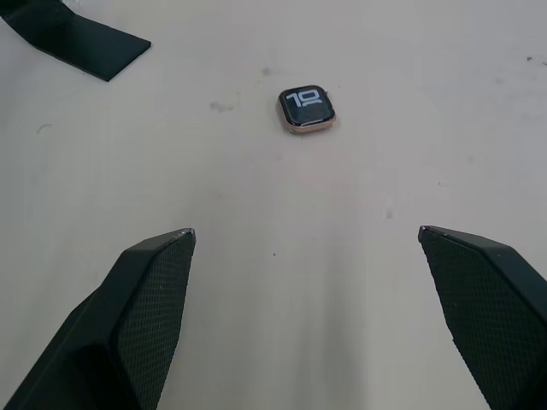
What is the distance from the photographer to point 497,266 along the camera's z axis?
0.227 feet

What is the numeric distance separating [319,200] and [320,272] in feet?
0.146

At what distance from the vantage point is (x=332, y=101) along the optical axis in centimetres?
24.2

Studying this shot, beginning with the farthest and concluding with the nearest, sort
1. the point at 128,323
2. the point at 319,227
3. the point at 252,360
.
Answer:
the point at 319,227
the point at 252,360
the point at 128,323

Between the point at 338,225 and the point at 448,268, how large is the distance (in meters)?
0.104

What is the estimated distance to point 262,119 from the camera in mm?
234

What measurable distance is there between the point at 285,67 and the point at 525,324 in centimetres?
24.2

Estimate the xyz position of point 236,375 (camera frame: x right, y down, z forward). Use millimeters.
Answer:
(-17, 75, 147)

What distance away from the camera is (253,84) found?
25.3 centimetres

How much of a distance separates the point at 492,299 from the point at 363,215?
124 mm

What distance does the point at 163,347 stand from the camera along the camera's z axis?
7.5cm

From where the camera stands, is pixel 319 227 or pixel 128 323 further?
pixel 319 227

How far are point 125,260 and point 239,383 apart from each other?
10.0cm

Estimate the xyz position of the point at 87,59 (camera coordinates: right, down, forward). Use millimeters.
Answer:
(-149, -116, 265)

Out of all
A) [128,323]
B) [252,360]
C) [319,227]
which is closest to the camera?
[128,323]

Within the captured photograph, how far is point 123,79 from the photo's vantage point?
0.257 metres

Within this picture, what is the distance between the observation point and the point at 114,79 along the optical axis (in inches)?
10.15

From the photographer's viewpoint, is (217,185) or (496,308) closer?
(496,308)

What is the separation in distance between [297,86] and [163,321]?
0.214 m

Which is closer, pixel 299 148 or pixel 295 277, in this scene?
pixel 295 277

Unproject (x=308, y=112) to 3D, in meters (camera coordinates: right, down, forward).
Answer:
(0.022, -0.060, 0.218)

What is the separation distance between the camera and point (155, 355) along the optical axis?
7.0 centimetres

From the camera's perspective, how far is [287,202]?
19.9cm
